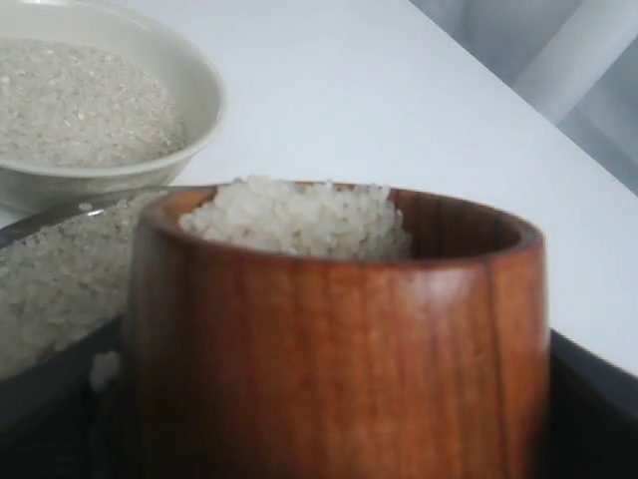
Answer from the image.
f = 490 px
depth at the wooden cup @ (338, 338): 62 millimeters.
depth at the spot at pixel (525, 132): 442 millimeters.
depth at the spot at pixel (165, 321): 71 millimeters.
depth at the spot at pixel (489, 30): 595 millimeters.
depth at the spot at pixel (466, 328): 67 millimeters.
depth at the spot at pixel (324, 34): 441 millimeters.
